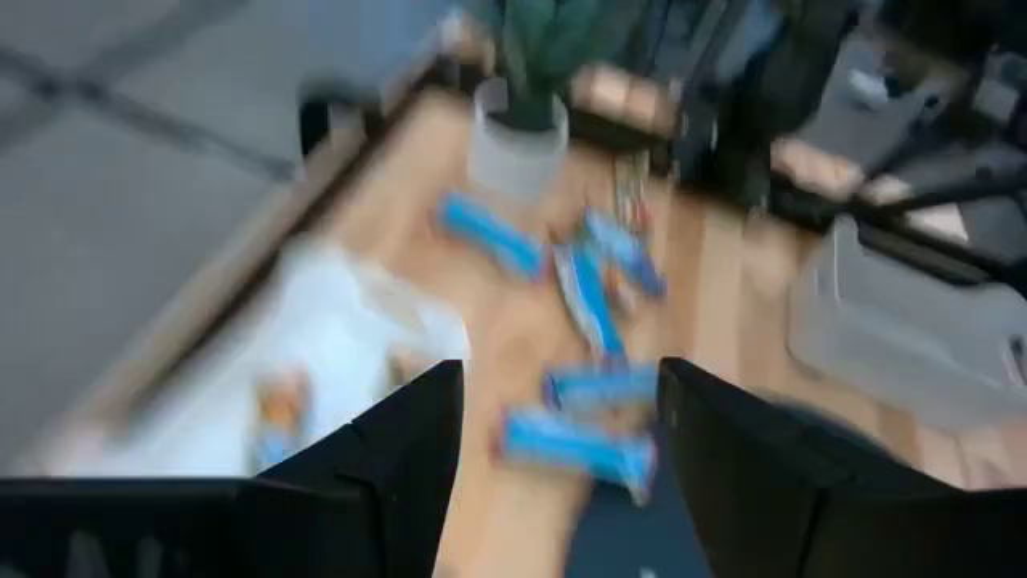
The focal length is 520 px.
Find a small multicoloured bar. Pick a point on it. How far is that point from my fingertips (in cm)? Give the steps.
Where the fingertips would meet: at (565, 385), depth ≈ 11.0 cm
Small multicoloured bar: at (548, 440), depth ≈ 36.9 cm
Forward = object depth - fingertip depth = 36.9 - 11.0 = 25.9 cm
Right of the fingertips ≈ 1.2 cm
Down from the fingertips ≈ 8.5 cm
Total distance = √(forward² + right² + down²) = √(25.9² + 1.2² + 8.5²) = 27.3 cm
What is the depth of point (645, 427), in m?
0.420
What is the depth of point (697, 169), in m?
0.615
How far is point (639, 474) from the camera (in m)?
0.367
